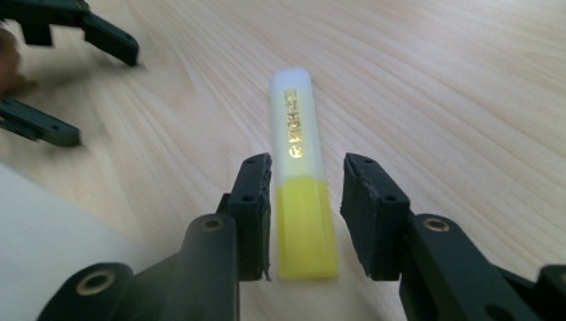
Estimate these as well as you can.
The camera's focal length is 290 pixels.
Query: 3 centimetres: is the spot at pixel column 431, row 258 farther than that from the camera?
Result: yep
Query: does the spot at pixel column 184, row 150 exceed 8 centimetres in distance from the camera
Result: yep
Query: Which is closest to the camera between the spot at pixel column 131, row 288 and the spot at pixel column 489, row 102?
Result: the spot at pixel column 131, row 288
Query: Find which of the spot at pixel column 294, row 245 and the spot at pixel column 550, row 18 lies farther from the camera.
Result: the spot at pixel column 550, row 18
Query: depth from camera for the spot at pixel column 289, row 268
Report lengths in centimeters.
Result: 11.4 centimetres
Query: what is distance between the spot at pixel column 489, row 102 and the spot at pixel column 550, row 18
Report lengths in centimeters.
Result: 8.6 centimetres
